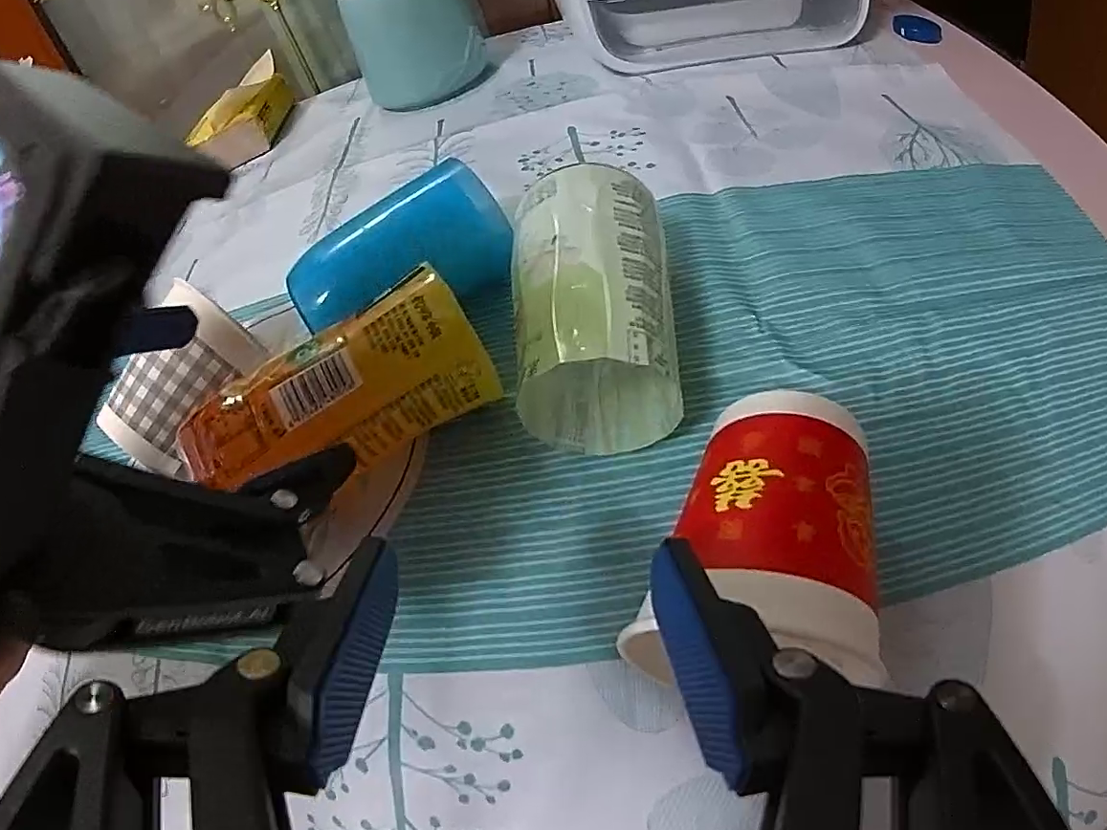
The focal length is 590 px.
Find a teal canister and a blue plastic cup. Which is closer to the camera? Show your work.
Teal canister: at (417, 43), depth ≈ 41.8 cm
Blue plastic cup: at (444, 220), depth ≈ 25.1 cm
Comparison: 25.1 < 41.8
Closer to the camera: blue plastic cup
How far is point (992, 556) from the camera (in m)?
0.153
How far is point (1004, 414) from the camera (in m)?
0.180
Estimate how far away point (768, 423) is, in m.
0.154
